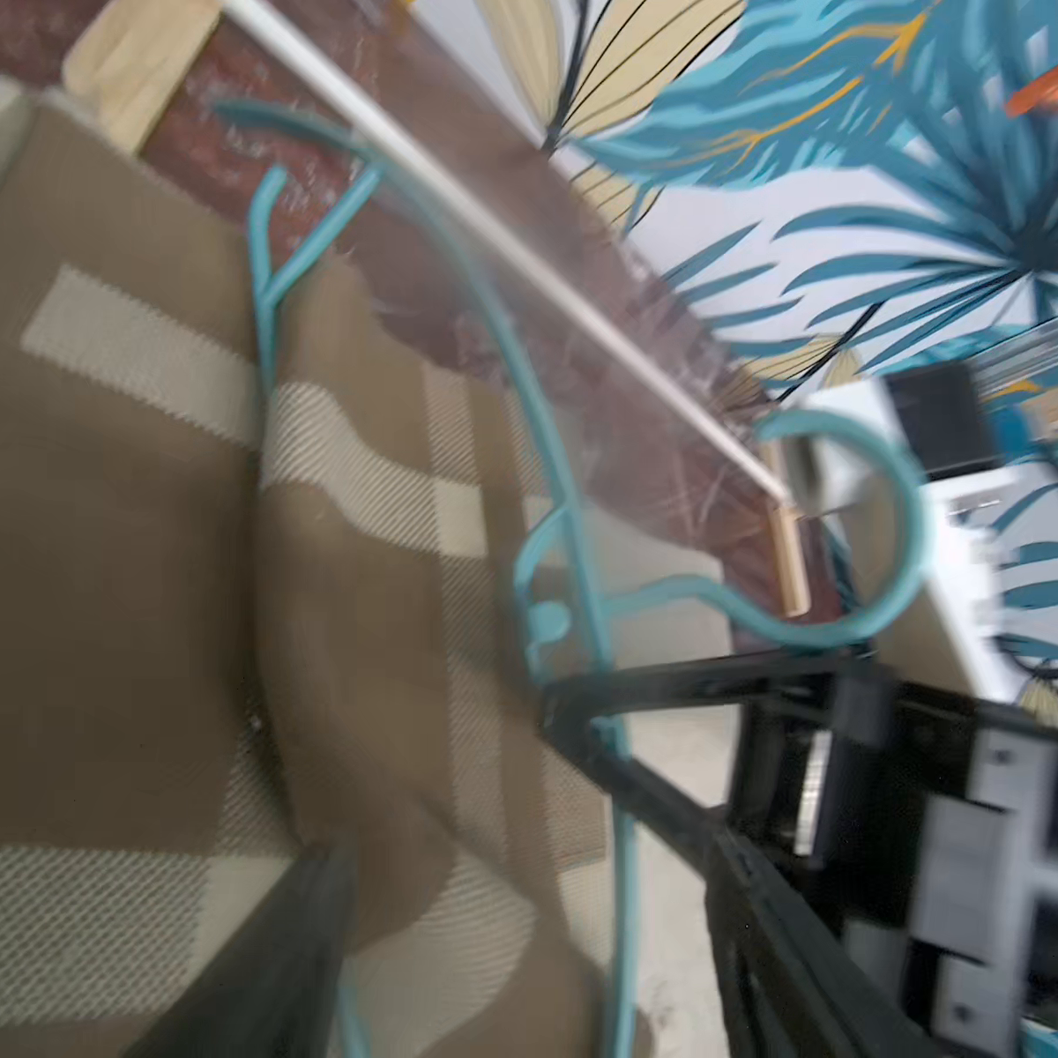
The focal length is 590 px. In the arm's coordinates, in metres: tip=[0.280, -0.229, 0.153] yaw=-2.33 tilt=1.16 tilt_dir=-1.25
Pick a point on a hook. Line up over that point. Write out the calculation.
Hook: at (919, 528)
Going straight down, the gripper lands at: (234, 858)
Error right in the picture: about 0.082 m
Error up in the picture: about 0.067 m
Picture right, in the arm's axes = (cos(yaw), sin(yaw)) = (cos(-2.33), sin(-2.33)) = (-0.688, -0.725)
Picture up, in the arm's axes = (-sin(yaw), cos(yaw)) = (0.725, -0.688)
Move = error right * picture right + error up * picture up = 0.082 * (-0.688, -0.725) + 0.067 * (0.725, -0.688) = (-0.008, -0.106) m
Target = tip + move = (0.280, -0.229) + (-0.008, -0.106) = (0.272, -0.335) m
Length of the move = sqrt((-0.008)^2 + (-0.106)^2) = 0.106 m
Lined up already (within 0.02 m)? 0.106 >= 0.02, so no
